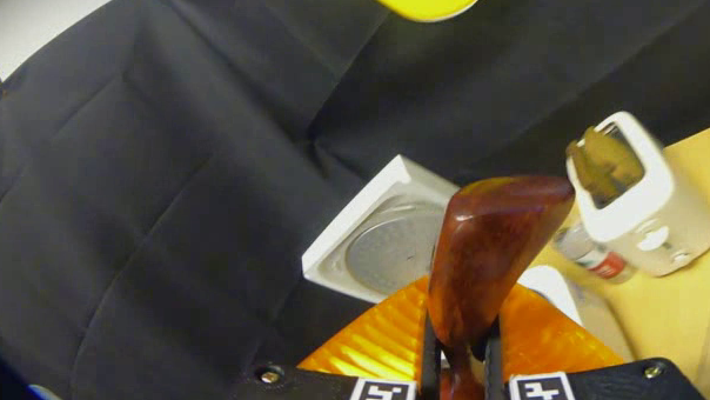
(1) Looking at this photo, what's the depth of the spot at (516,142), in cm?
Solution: 69.1cm
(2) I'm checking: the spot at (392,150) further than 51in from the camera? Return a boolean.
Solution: false
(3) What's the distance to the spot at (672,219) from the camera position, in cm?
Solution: 29.7cm
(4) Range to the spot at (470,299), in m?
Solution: 0.089m
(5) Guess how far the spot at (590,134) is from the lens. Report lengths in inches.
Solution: 15.6in
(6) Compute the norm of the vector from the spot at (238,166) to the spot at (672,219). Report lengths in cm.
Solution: 103.0cm
